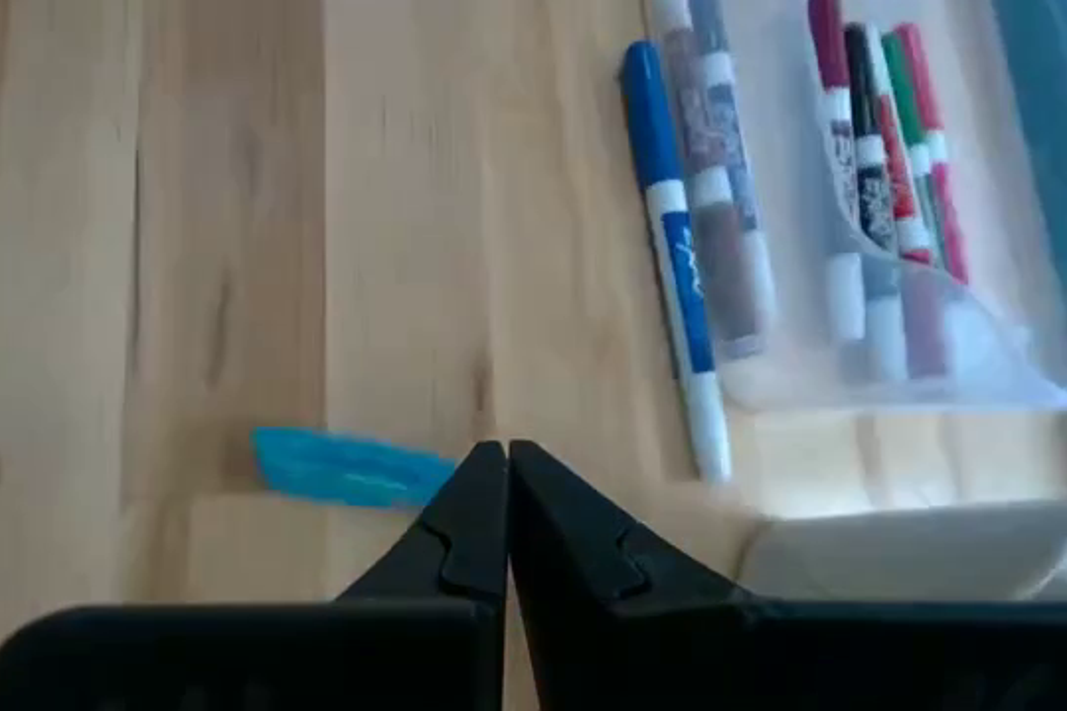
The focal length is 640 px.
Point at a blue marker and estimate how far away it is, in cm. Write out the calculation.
Location: (651, 129)
Endpoints: (635, 44), (717, 483)
Span in the image = √((717 − 635)² + (483 − 44)²) = 447 px
Real span ≈ 13.7 cm
Distance = focal length × real span / span in the image = 640 × 13.7 / 447 = 19.6 cm
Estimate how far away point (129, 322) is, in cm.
13.8
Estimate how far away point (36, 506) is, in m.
0.125
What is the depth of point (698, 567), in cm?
6.4
